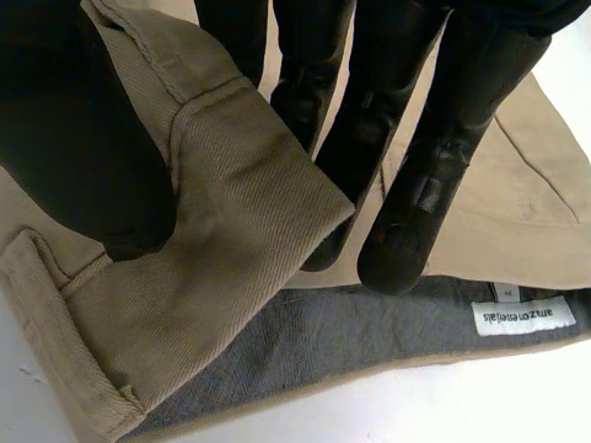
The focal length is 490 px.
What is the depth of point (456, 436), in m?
0.210
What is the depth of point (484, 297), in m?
0.242
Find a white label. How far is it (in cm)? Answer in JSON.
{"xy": [537, 315], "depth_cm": 25.3}
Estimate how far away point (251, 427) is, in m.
0.170
